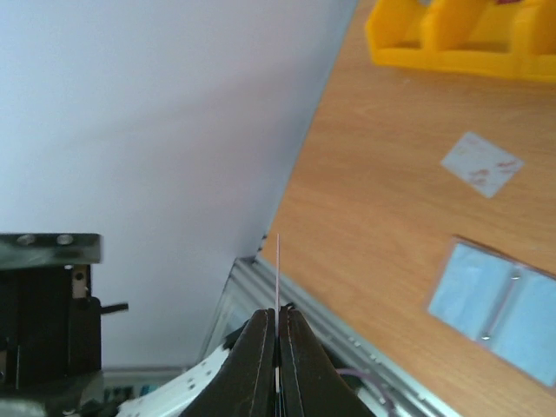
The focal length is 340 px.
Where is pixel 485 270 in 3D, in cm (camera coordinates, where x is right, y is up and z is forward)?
(24.0, -7.4, 38.8)

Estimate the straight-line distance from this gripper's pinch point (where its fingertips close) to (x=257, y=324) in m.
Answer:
0.02

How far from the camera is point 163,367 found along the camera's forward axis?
0.77 meters

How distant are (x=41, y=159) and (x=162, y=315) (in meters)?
0.39

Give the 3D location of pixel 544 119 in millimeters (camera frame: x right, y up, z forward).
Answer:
(304, 98, 382)

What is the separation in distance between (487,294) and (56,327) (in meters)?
0.42

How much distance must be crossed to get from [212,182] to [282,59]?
0.30 meters

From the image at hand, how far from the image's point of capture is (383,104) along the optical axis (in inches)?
22.60

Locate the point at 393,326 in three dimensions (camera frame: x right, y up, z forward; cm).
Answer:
(16.0, -16.4, 46.4)

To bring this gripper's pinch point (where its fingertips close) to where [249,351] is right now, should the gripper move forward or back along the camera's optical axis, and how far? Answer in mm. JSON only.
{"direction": "back", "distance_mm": 28}

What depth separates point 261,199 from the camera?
31.17 inches

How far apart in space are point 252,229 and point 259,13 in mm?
457

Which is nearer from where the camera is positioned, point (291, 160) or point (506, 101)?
point (506, 101)

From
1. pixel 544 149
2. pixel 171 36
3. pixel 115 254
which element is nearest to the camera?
pixel 544 149

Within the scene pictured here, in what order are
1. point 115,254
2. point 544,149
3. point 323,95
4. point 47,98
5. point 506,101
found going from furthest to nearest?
1. point 323,95
2. point 115,254
3. point 47,98
4. point 506,101
5. point 544,149

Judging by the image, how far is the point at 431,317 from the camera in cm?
42.6

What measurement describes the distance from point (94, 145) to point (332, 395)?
2.069 ft

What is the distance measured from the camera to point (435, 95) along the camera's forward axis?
0.50 meters

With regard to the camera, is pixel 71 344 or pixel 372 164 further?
pixel 372 164

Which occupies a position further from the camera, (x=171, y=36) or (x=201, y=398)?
(x=171, y=36)

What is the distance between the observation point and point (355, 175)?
1.917 feet

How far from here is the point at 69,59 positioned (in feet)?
1.74

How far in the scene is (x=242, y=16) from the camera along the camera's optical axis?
65.4cm

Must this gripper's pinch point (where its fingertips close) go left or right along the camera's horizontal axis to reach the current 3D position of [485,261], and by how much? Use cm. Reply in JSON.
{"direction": "right", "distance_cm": 24.1}

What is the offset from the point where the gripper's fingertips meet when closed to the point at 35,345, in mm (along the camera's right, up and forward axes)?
(-157, -57, 125)

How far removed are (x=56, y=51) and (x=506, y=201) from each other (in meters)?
0.66

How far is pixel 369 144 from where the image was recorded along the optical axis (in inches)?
22.69
